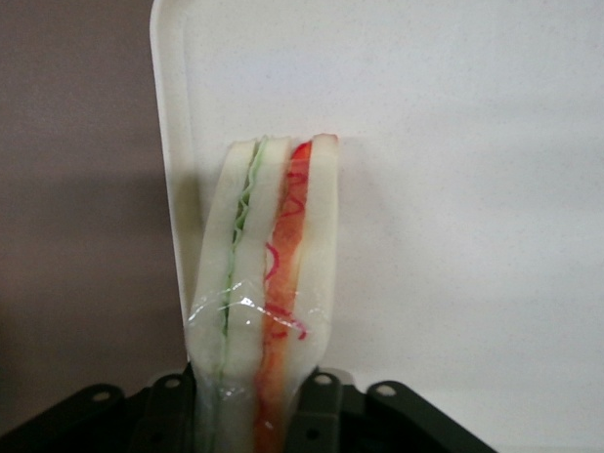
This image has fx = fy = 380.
How far does the camera sit from the tray floor at <459, 186>, in mm? Answer: 179
What distance separates pixel <21, 76> from the tray floor at <459, 186>, in mm? Answer: 217
When you look at this photo, can you tell me which of the two, pixel <96, 408> or pixel <21, 76>, is positioned farther away from the camera that took it? Answer: pixel <21, 76>
Depth-wise, pixel <99, 97> or pixel <32, 384>: which comes first? Answer: pixel <99, 97>
Looking at this photo, what's the depth of pixel <144, 309>, in mm? Answer: 210
